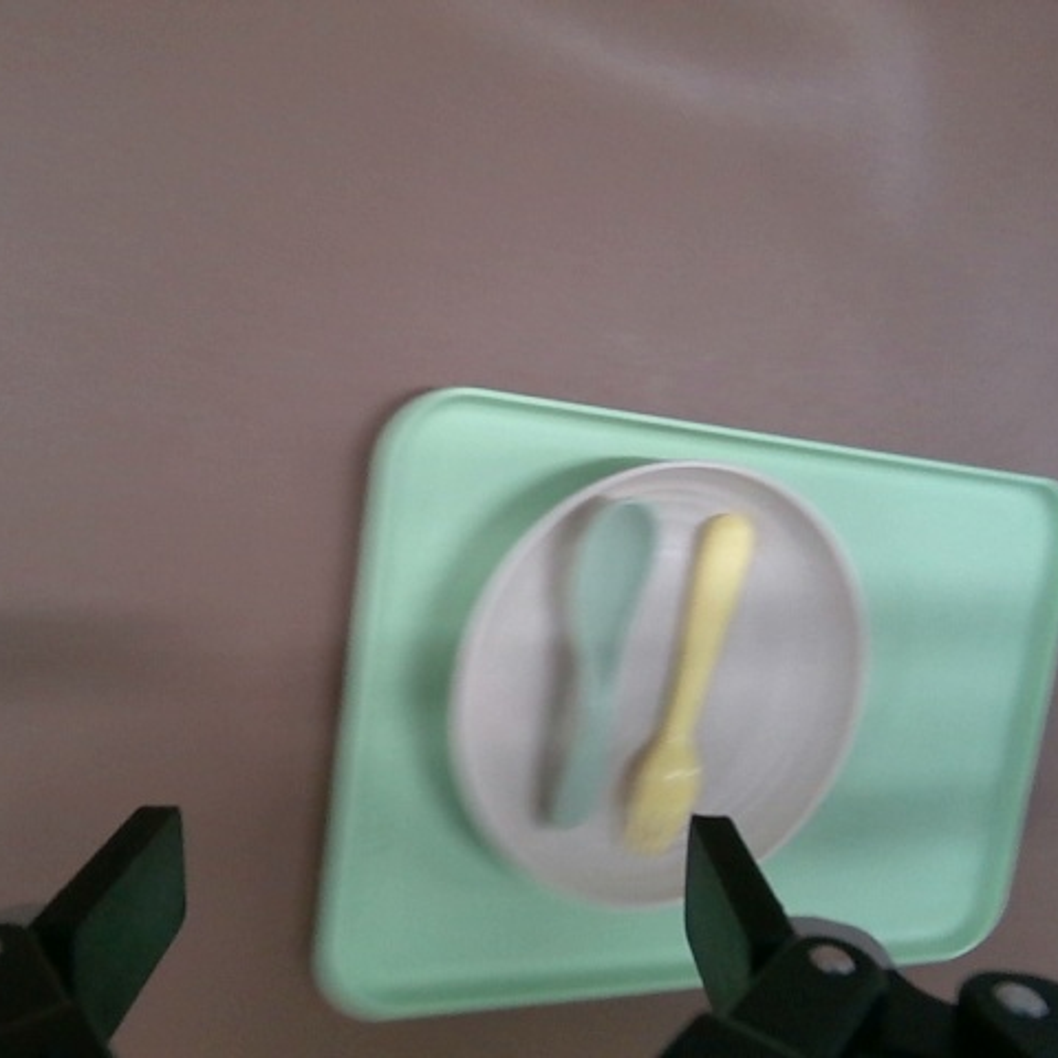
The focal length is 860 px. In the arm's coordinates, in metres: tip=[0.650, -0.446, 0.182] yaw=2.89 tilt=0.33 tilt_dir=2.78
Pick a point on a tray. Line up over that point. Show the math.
Tray: at (430, 926)
Spot straight below the gripper: (312, 645)
Offset right in the picture ≈ 0.043 m
Offset up in the picture ≈ -0.126 m
Picture right, in the arm's axes = (cos(yaw), sin(yaw)) = (cos(2.89), sin(2.89)) = (-0.969, 0.249)
Picture up, in the arm's axes = (-sin(yaw), cos(yaw)) = (-0.249, -0.969)
Move = offset right * picture right + offset up * picture up = 0.043 * (-0.969, 0.249) + (-0.126) * (-0.249, -0.969) = (-0.010, 0.133) m
Goal = tip + move = (0.650, -0.446) + (-0.010, 0.133) = (0.640, -0.313) m
Length of the move = sqrt((-0.010)^2 + 0.133^2) = 0.133 m
Already lined up (within 0.02 m)? 0.133 >= 0.02, so no
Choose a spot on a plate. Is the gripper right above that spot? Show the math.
Plate: at (783, 695)
Spot straight below the gripper: (312, 645)
Offset right in the picture ≈ 0.210 m
Offset up in the picture ≈ -0.041 m
Picture right, in the arm's axes = (cos(yaw), sin(yaw)) = (cos(2.89), sin(2.89)) = (-0.969, 0.249)
Picture up, in the arm's axes = (-sin(yaw), cos(yaw)) = (-0.249, -0.969)
Move = offset right * picture right + offset up * picture up = 0.210 * (-0.969, 0.249) + (-0.041) * (-0.249, -0.969) = (-0.193, 0.092) m
Goal = tip + move = (0.650, -0.446) + (-0.193, 0.092) = (0.457, -0.354) m
Length of the move = sqrt((-0.193)^2 + 0.092^2) = 0.214 m
Lined up (within 0.02 m)? 0.214 >= 0.02, so no
